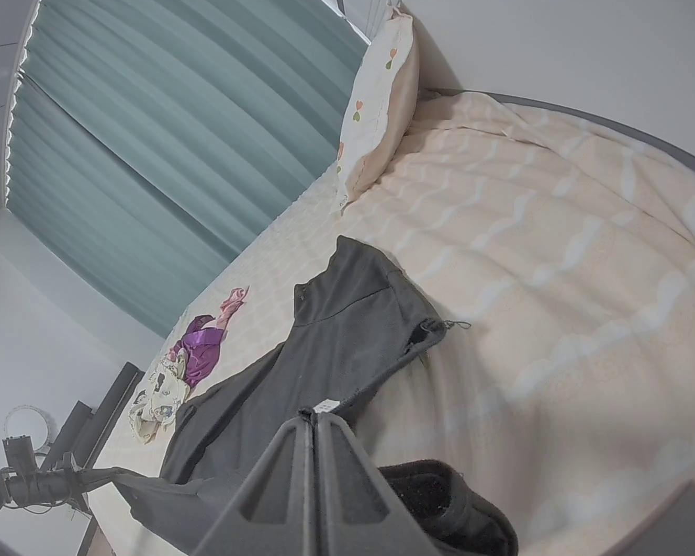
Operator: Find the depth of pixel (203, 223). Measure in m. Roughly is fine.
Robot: 1.7 m
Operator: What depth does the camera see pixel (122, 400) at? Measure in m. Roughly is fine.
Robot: 2.0 m
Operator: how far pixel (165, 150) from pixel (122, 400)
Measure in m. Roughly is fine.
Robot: 2.4 m
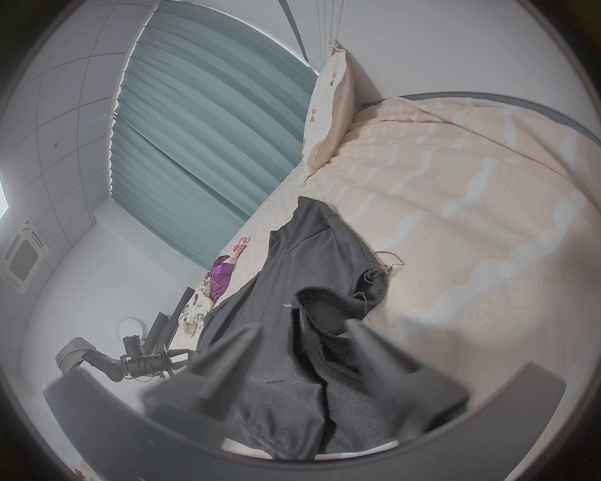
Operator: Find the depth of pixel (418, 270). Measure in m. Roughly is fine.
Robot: 0.1 m
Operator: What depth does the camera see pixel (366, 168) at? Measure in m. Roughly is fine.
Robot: 0.3 m
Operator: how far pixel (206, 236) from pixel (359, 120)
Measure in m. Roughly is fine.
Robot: 2.3 m
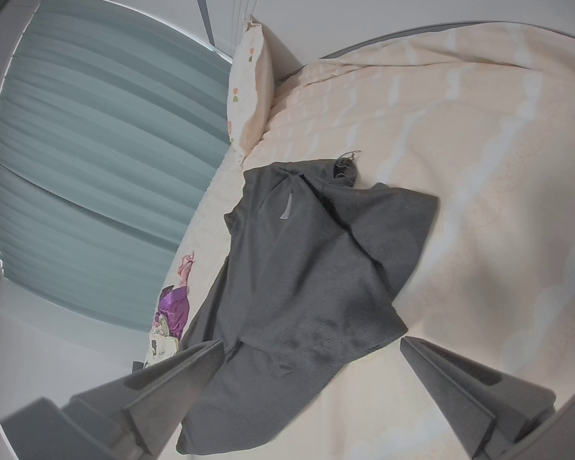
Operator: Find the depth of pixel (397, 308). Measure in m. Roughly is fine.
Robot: 0.1 m
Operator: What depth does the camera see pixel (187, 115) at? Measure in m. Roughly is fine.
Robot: 1.3 m
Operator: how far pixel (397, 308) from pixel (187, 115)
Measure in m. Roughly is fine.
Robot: 1.7 m
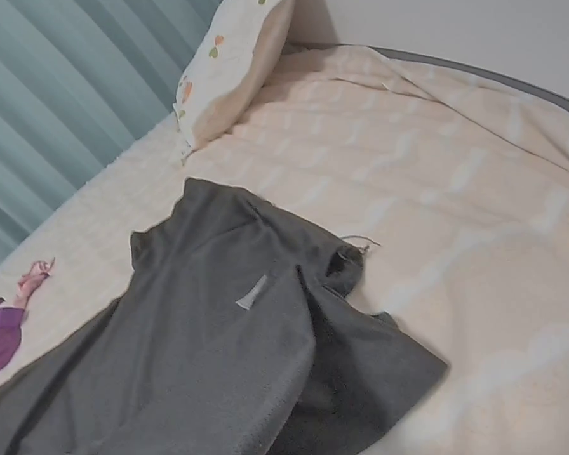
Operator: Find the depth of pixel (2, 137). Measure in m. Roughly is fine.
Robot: 1.3 m
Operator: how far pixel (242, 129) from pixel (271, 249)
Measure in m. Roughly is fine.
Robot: 0.4 m
